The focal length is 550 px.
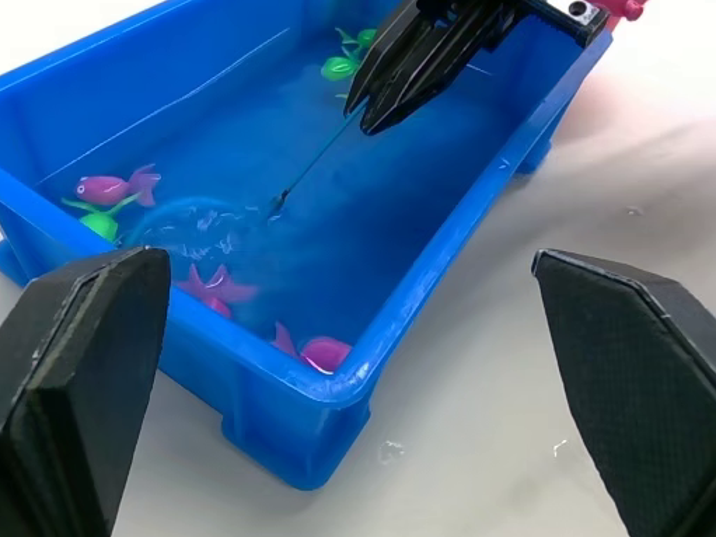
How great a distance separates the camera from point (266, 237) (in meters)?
0.258

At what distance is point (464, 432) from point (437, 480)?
0.080ft

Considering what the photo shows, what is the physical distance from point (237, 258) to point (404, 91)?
10.1cm

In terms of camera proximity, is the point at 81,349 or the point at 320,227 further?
the point at 320,227

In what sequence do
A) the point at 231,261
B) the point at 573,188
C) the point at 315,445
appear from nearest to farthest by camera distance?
the point at 315,445 < the point at 231,261 < the point at 573,188

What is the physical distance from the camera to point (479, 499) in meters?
0.209

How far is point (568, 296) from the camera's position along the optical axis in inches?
3.57

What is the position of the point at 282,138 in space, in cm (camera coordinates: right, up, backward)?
(-4.3, 7.3, -30.9)

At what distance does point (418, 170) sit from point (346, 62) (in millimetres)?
104

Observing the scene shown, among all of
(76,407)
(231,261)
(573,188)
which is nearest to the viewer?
(76,407)

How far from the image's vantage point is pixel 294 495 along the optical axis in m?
0.200

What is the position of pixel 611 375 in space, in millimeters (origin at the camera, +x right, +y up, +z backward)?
(36, -15, -78)

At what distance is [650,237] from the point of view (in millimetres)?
327

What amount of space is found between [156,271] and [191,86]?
225 millimetres

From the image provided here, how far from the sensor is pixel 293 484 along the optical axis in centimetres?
19.8

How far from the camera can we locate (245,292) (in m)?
0.236

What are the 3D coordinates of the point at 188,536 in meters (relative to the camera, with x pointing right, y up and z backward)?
(-0.059, -0.094, -0.185)

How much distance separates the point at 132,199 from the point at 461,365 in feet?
0.567

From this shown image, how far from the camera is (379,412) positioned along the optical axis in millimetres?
227

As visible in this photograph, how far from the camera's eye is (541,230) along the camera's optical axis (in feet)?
1.032

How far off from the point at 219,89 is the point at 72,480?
0.910ft

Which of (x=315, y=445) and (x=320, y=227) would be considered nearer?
(x=315, y=445)

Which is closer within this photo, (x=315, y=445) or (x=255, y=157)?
(x=315, y=445)
